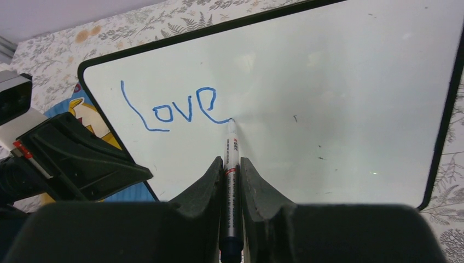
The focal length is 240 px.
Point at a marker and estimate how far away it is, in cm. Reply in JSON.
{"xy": [231, 230], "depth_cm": 9.1}
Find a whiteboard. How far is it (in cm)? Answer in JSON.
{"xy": [326, 76], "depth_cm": 17.1}
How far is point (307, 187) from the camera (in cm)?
24.0
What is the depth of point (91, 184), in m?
0.268
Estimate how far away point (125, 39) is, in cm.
51.1
